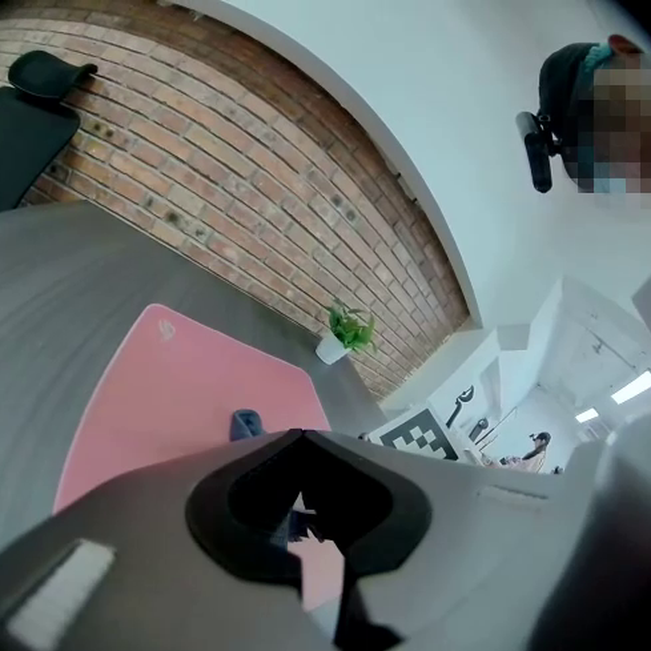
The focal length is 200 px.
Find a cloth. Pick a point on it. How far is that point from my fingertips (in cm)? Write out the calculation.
Where the fingertips would meet: at (314, 427), depth: about 11.0 cm
Cloth: at (245, 424), depth: about 25.0 cm
Forward = object depth - fingertip depth = 25.0 - 11.0 = 14.0 cm
Right of the fingertips: about -8.2 cm
Down from the fingertips: about 6.5 cm
Straight-line distance = sqrt(forward^2 + right^2 + down^2) = sqrt(14.0^2 + (-8.2)^2 + 6.5^2) = 17.5 cm
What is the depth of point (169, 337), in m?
0.296
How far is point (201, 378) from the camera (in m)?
0.285
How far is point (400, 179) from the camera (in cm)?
57.0
